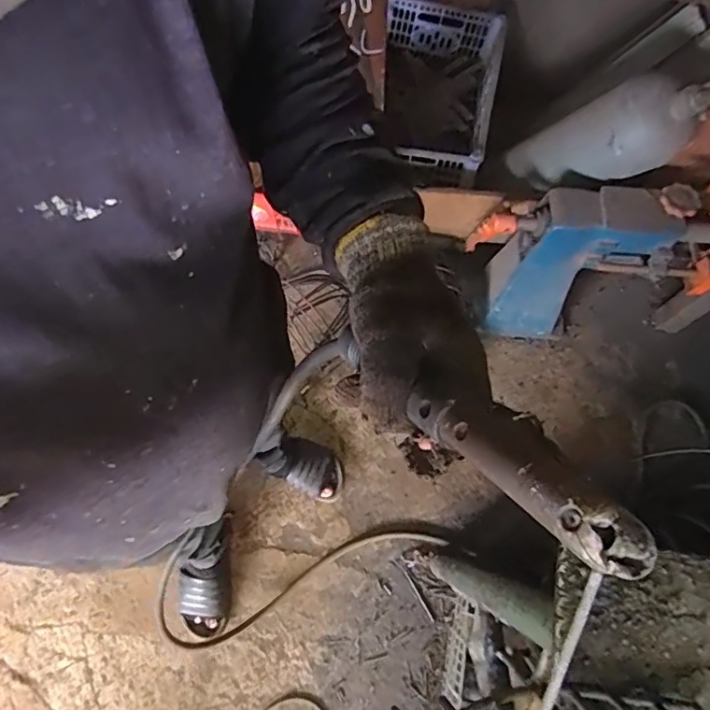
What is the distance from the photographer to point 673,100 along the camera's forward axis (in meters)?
0.829

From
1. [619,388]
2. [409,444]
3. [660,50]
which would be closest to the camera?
[409,444]

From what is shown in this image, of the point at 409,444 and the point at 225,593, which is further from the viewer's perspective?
the point at 225,593

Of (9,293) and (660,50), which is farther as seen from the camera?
(660,50)

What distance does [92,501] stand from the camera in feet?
0.888

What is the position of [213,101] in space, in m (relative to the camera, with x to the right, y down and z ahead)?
(-0.055, -0.099, 0.207)

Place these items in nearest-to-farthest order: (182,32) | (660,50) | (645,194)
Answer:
(182,32)
(645,194)
(660,50)

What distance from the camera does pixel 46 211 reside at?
0.631 feet

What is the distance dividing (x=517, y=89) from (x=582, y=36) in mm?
223

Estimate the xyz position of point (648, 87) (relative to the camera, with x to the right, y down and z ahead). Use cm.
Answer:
(46.8, -42.6, 84.4)

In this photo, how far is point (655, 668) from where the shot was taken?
1.014ft

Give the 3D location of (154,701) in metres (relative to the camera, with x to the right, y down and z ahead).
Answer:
(-0.405, 0.700, 1.080)

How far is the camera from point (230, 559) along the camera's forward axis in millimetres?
1168

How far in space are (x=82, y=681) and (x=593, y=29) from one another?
5.912 feet

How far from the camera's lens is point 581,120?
0.947 m

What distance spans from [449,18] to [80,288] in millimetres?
1390

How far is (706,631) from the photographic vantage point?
31.4 centimetres

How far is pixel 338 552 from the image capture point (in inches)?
46.16

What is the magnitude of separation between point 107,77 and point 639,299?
146.8cm

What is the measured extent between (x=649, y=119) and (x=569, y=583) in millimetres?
807

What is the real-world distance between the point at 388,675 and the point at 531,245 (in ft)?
3.000

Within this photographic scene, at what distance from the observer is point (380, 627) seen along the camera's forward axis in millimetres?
1118
